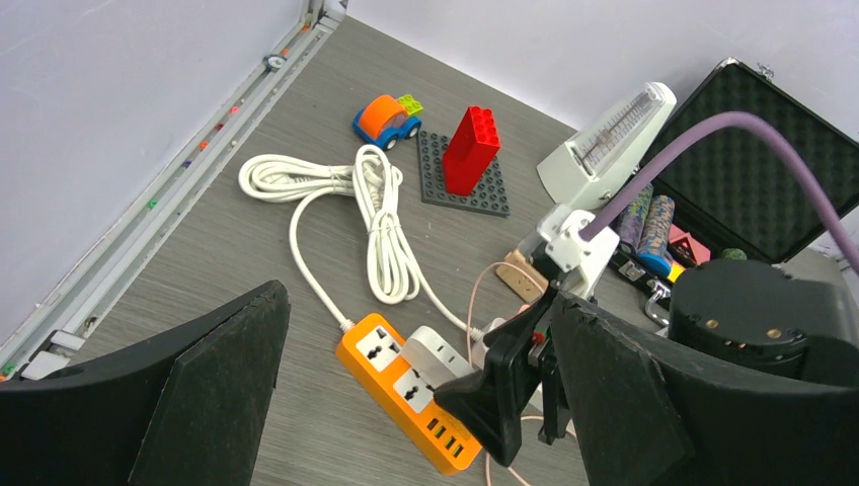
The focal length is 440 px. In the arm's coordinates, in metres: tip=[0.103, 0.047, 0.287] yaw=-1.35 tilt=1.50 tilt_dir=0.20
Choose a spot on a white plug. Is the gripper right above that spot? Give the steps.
White plug: at (431, 354)
Where the gripper would land: (304, 452)
Offset right in the picture ≈ 0.080 m
Offset up in the picture ≈ 0.065 m
Picture right, in the arm's axes = (cos(yaw), sin(yaw)) = (cos(-1.35), sin(-1.35)) = (0.219, -0.976)
Picture up, in the arm's axes = (-sin(yaw), cos(yaw)) = (0.976, 0.219)
Move = offset right × picture right + offset up × picture up = 0.080 × (0.219, -0.976) + 0.065 × (0.976, 0.219) = (0.081, -0.064) m
New position = tip + move = (0.103, 0.047) + (0.081, -0.064) = (0.184, -0.017) m
Distance to move = √(0.081² + (-0.064)²) = 0.103 m
Lined up (within 0.02 m)? 0.103 ≥ 0.02, so no
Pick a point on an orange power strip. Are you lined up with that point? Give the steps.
Orange power strip: at (371, 344)
Where the gripper would land: (304, 452)
Offset right in the picture ≈ 0.042 m
Offset up in the picture ≈ 0.090 m
Picture right, in the arm's axes = (cos(yaw), sin(yaw)) = (cos(-1.35), sin(-1.35)) = (0.219, -0.976)
Picture up, in the arm's axes = (-sin(yaw), cos(yaw)) = (0.976, 0.219)
Move = offset right × picture right + offset up × picture up = 0.042 × (0.219, -0.976) + 0.090 × (0.976, 0.219) = (0.097, -0.021) m
New position = tip + move = (0.103, 0.047) + (0.097, -0.021) = (0.200, 0.026) m
Distance to move = √(0.097² + (-0.021)²) = 0.099 m
Lined up (within 0.02 m)? 0.099 ≥ 0.02, so no
